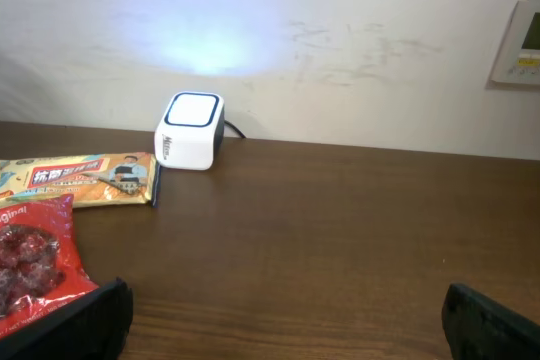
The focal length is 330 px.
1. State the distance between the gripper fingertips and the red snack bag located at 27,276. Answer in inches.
10.4 inches
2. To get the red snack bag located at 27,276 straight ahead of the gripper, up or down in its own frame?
down
